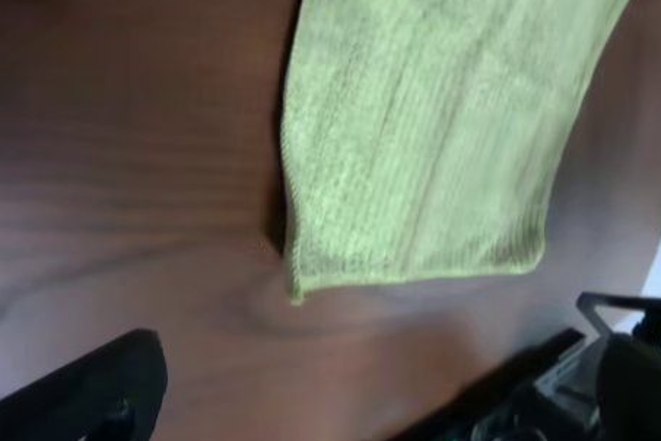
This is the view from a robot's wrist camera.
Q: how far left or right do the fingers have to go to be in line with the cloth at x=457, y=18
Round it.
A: Close to 2 inches right.
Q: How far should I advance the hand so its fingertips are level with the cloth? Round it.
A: Around 9 inches forward.
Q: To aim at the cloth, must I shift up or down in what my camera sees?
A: Up, in the camera frame.
